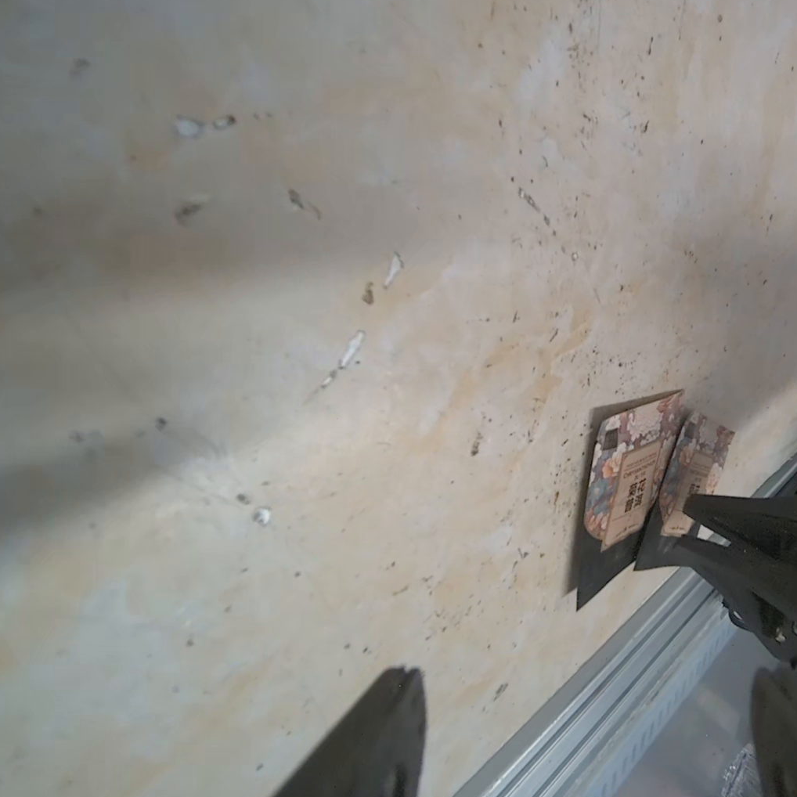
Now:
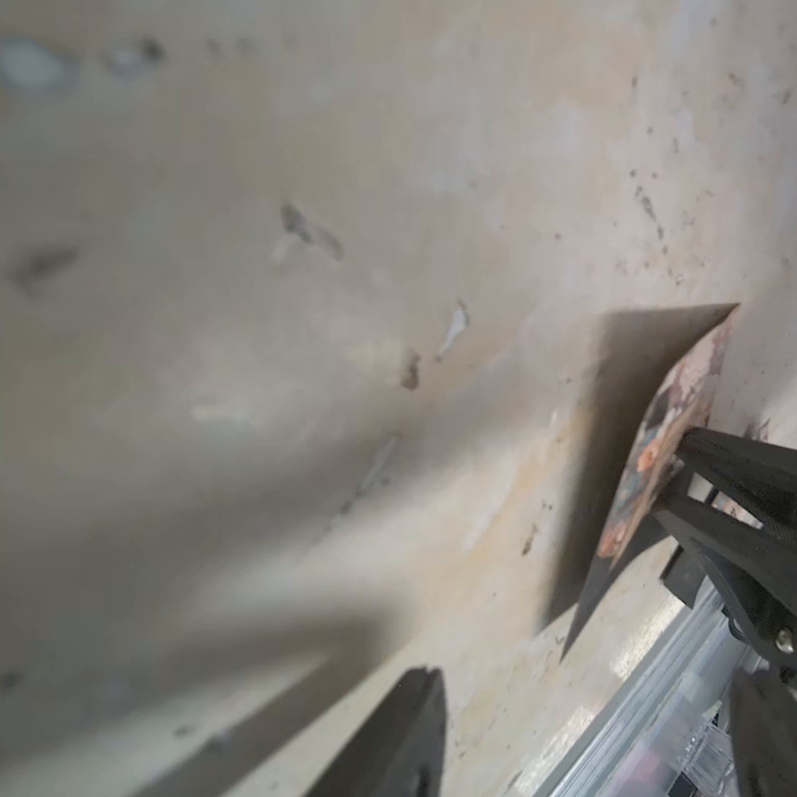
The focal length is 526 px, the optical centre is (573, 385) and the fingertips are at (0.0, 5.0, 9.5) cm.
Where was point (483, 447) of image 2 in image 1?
[425, 356]
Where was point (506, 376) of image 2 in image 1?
[436, 307]
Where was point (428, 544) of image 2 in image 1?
[391, 420]
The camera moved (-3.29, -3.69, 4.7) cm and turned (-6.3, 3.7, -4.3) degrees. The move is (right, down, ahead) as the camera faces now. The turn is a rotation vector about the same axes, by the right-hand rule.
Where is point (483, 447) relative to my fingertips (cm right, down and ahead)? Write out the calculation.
Match in image 1: (425, 356)
Lens distortion: small
With the camera's turn undone = (425, 356) rotated by (6.3, -3.7, 4.3) degrees = (390, 283)
Shift in y = 283 - 447 = -164 px
Pixels from centre = 283 - 385 = -102 px
Depth = (focal length × move down - pixels from centre × move ahead) / shift = (526 × (-3.69) - (-102) × 4.7) / (-164) = (-1940.94 - (-479.4)) / (-164) = -1461.54 / (-164) = 8.9 cm
Right of the camera = (x - centre x) × depth / focal length = (483 - 573) × 8.9 / 526 = -1.5 cm
Down from the camera = (y - centre y) × depth / focal length = (447 - 385) × 8.9 / 526 = 1.0 cm
From the fingertips = (right, down, depth) - fingertips = (-1.5, 1.0, 8.9) - (0.0, 5.0, 9.5) = (-1.5, -4.0, -0.6) cm
Between the fingers? no
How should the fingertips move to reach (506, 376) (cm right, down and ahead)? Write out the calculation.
Match in image 1: (436, 307)
Lens distortion: small
With the camera's turn undone = (436, 307) rotated by (6.3, -3.7, 4.3) degrees = (404, 233)
Shift in y = 233 - 376 = -143 px
Pixels from centre = 233 - 385 = -152 px
Depth = (focal length × move down - pixels from centre × move ahead) / shift = (526 × (-3.69) - (-152) × 4.7) / (-143) = (-1940.94 - (-714.4)) / (-143) = -1226.54 / (-143) = 8.6 cm
Right of the camera = (x - centre x) × depth / focal length = (506 - 573) × 8.6 / 526 = -1.1 cm
Down from the camera = (y - centre y) × depth / focal length = (376 - 385) × 8.6 / 526 = -0.1 cm
From the fingertips = (right, down, depth) - fingertips = (-1.1, -0.1, 8.6) - (0.0, 5.0, 9.5) = (-1.1, -5.1, -0.9) cm
Between the fingers? no
